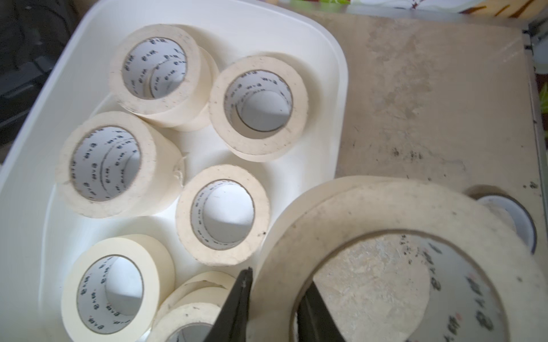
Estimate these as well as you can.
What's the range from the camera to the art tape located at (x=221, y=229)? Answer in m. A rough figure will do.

0.27 m

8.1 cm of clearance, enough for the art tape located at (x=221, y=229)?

no

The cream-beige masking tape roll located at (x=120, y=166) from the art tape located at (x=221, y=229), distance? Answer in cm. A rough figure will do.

17 cm

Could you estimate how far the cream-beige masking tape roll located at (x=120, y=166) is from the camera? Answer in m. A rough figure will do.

0.28 m

